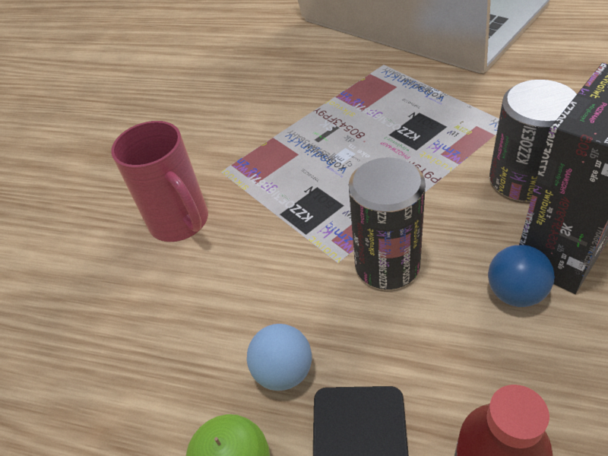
### Checking: how far is the point at (x=422, y=260) from the mug at (x=161, y=179) (m)? Digits only.
0.276

### Please tell me the depth of the can at (x=525, y=134) as seen from the camera. Report lengths in m. Digits only.
0.543

### The point at (x=422, y=260) or the laptop at (x=432, y=26), farther from camera?
laptop at (x=432, y=26)

### Given the point at (x=351, y=30) and the point at (x=197, y=343), return the one closer to the camera.
point at (x=197, y=343)

### Measured from the camera, is the point at (x=165, y=239) farther than the point at (x=34, y=383)? Answer yes or no.
Yes.

